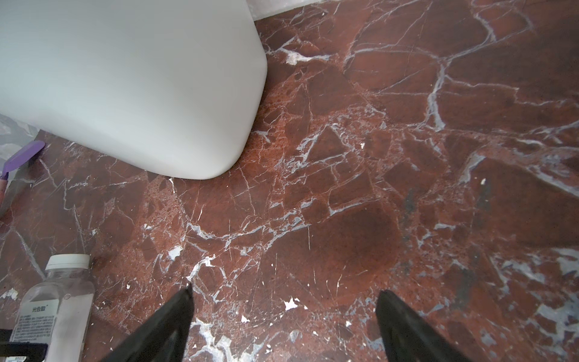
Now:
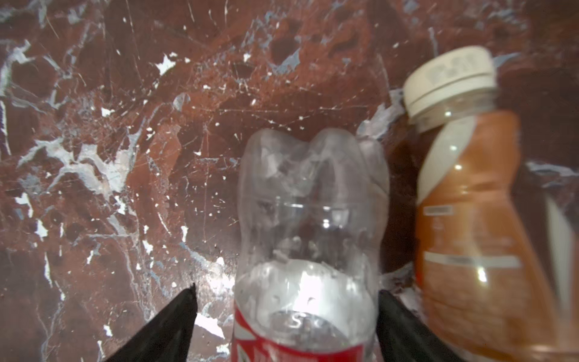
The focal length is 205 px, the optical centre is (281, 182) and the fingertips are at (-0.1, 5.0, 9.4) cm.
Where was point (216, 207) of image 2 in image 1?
out of view
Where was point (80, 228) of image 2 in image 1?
out of view
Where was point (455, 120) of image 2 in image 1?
out of view
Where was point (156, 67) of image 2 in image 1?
[284, 303]
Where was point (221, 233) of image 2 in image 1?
out of view
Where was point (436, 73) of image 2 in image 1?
out of view
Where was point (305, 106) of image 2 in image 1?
out of view
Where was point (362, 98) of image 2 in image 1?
out of view
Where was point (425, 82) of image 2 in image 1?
out of view
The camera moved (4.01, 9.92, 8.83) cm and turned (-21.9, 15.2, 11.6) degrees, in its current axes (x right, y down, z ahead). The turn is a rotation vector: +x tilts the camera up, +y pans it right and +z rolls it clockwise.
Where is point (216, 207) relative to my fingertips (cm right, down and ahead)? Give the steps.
Match in image 1: out of view, so can't triangulate
Depth: about 13.0 cm
Right of the camera = (x - centre x) * depth / focal length = (216 - 281) * 13.0 / 205 = -4.1 cm
Down from the camera = (y - centre y) * depth / focal length = (207 - 182) * 13.0 / 205 = 1.6 cm
Offset = (right, down, depth) - fingertips = (-4.1, 1.6, 13.0) - (-0.1, 5.0, 9.4) = (-4.0, -3.4, 3.6) cm
Is that point where the fingertips would close? no
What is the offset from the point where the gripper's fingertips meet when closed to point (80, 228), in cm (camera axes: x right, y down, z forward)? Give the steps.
Match in image 1: out of view, so can't triangulate
Depth: about 14.2 cm
Right of the camera: about -14.0 cm
Down from the camera: about 3.0 cm
Offset = (right, down, depth) - fingertips = (-14.0, 3.0, 14.2) - (-0.1, 5.0, 9.4) = (-13.9, -2.0, 4.8) cm
Is that point where the fingertips would close? no
